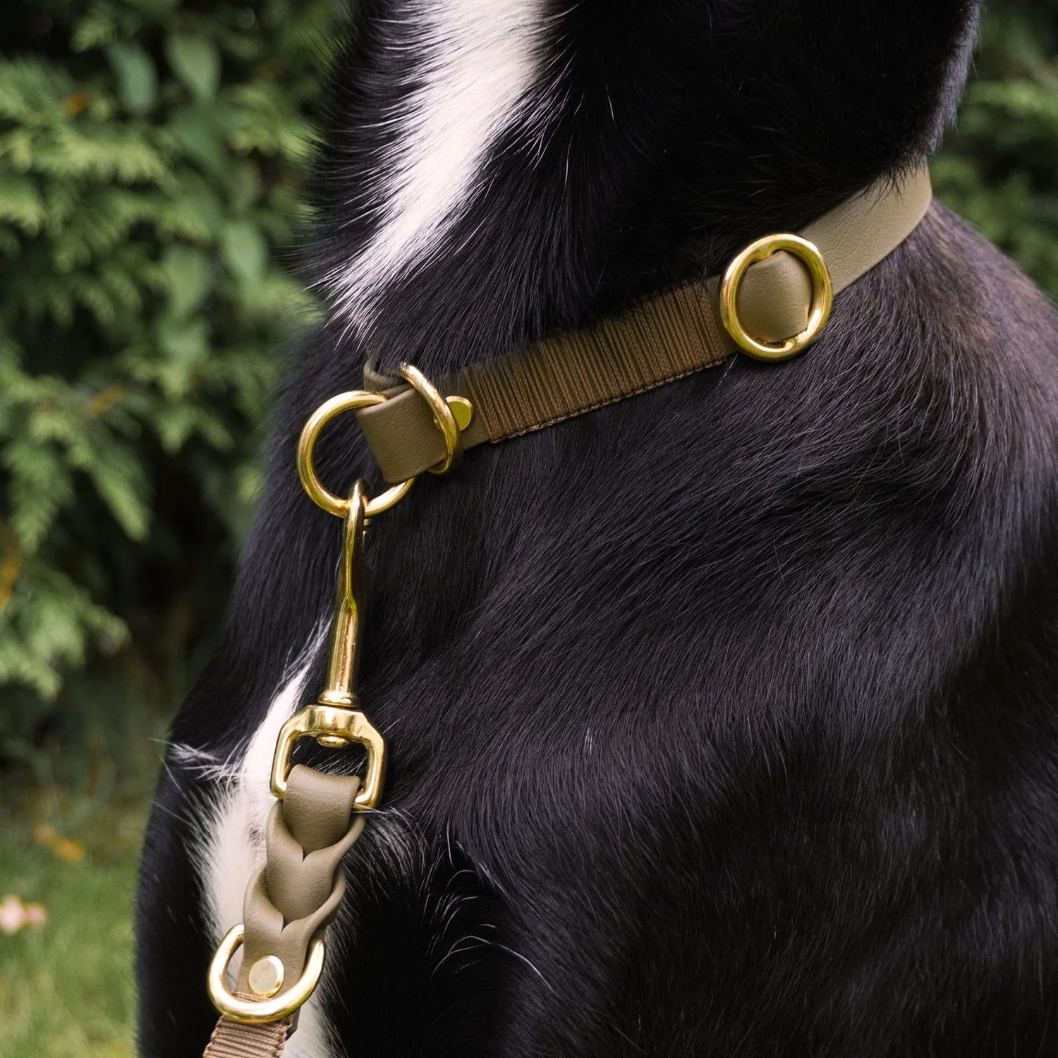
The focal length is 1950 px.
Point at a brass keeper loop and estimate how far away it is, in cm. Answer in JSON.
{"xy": [814, 309], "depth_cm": 51.9}
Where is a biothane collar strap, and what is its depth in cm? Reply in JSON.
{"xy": [657, 334], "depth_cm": 52.2}
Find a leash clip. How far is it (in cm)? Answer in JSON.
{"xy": [342, 675], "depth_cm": 51.9}
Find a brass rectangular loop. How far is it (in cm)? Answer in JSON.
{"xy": [336, 738], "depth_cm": 51.7}
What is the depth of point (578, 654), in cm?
51.8
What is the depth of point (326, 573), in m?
0.57
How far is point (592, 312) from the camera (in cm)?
52.4
